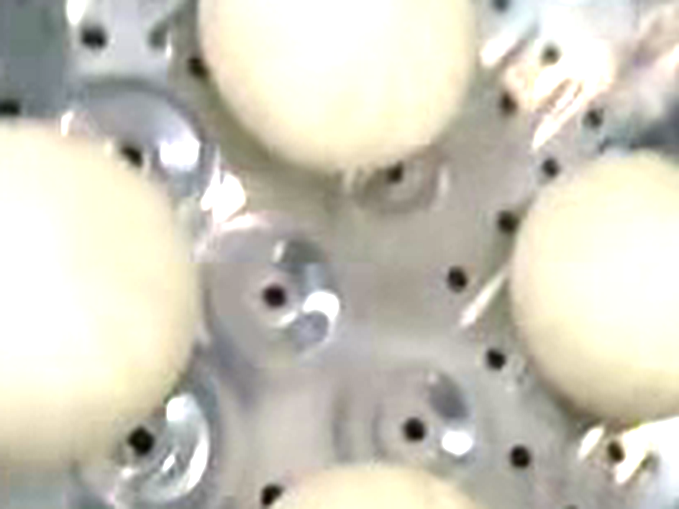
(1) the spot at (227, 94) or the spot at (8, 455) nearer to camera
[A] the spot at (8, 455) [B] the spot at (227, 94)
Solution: A
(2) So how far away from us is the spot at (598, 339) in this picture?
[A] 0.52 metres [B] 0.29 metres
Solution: B
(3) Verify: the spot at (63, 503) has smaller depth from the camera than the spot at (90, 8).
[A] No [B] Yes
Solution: B
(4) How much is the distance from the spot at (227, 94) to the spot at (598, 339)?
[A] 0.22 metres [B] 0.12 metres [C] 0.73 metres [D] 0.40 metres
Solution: B
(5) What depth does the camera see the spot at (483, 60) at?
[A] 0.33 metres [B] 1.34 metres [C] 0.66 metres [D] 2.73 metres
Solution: A
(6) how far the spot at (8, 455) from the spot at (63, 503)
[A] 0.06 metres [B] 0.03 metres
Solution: B
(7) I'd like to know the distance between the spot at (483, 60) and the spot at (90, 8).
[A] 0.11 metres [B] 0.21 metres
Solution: A
